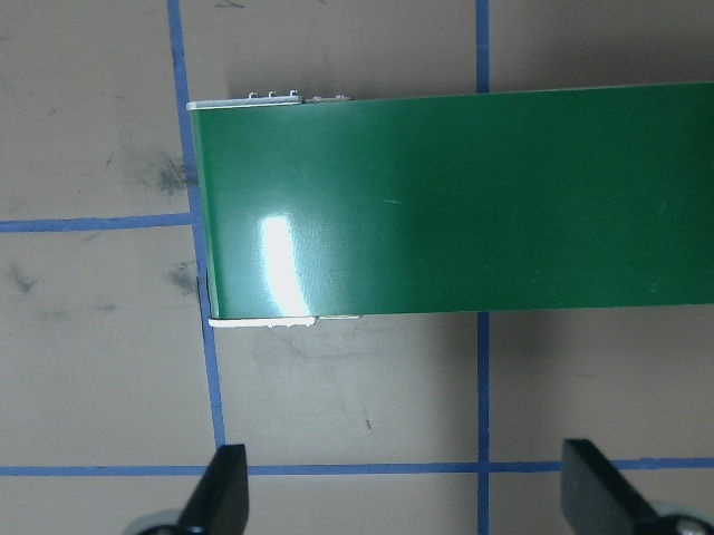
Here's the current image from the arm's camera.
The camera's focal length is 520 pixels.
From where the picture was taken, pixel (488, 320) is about 44.3 cm away.
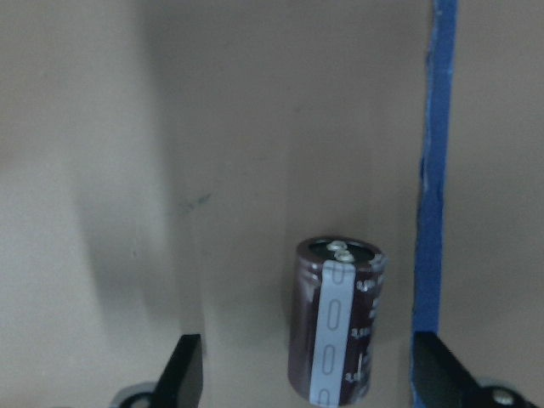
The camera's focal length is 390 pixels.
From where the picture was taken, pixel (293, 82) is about 13.2 cm away.
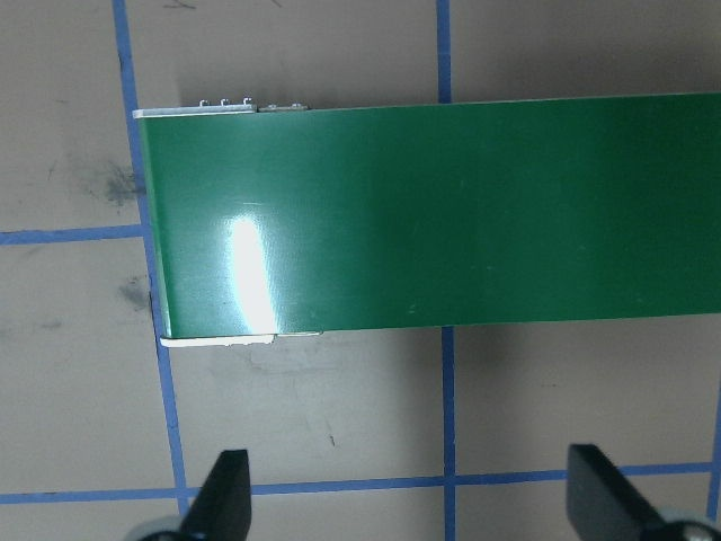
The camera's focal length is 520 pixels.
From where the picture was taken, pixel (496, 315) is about 37.0 cm away.
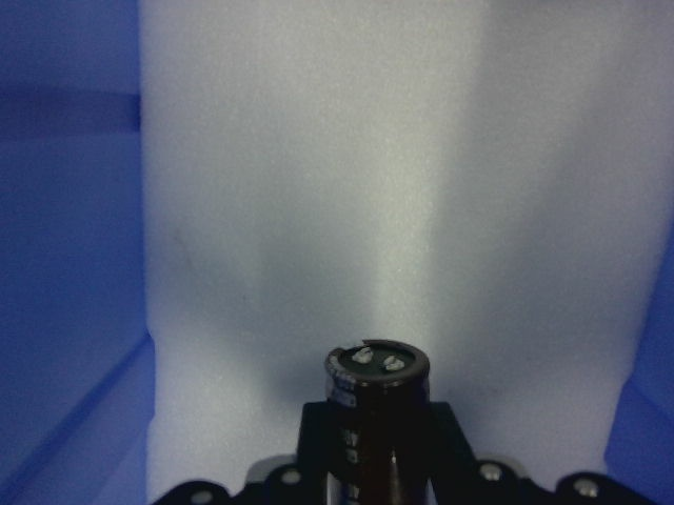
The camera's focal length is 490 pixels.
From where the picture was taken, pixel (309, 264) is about 18.6 cm away.
